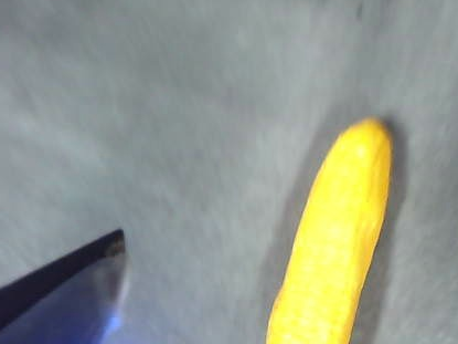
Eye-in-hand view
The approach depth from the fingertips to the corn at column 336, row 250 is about 0.090m.
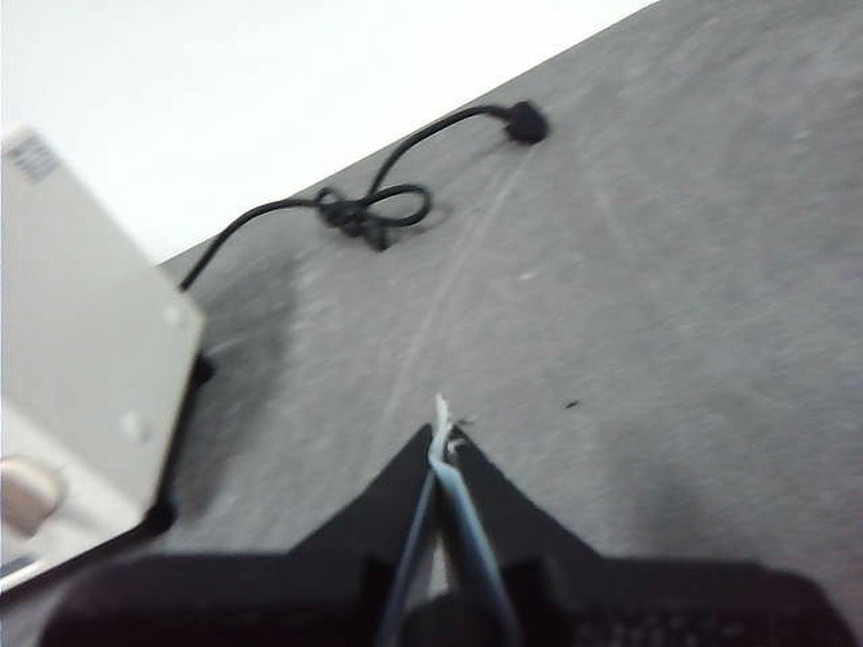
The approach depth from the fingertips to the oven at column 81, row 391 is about 0.158m.
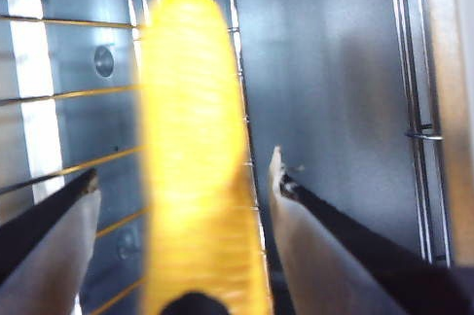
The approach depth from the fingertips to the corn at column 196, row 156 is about 0.033m.
